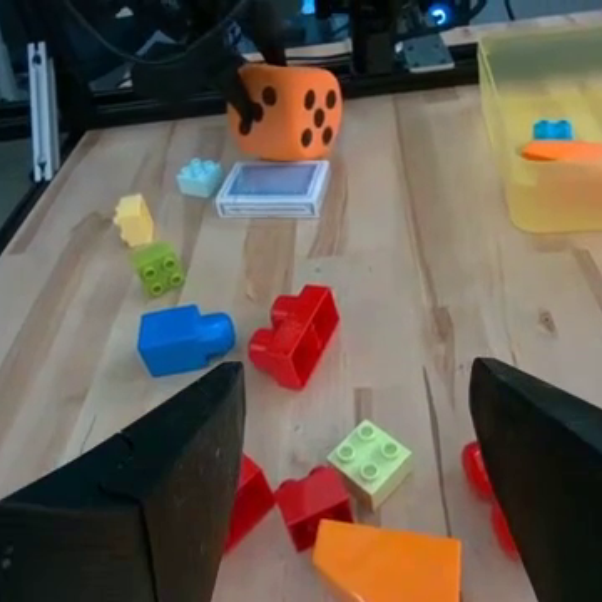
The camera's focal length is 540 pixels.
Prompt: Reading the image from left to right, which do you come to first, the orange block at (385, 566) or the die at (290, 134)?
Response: the die

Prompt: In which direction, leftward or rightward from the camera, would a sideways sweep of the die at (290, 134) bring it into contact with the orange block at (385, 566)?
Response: rightward

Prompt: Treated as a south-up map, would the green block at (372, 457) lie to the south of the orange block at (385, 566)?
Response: yes

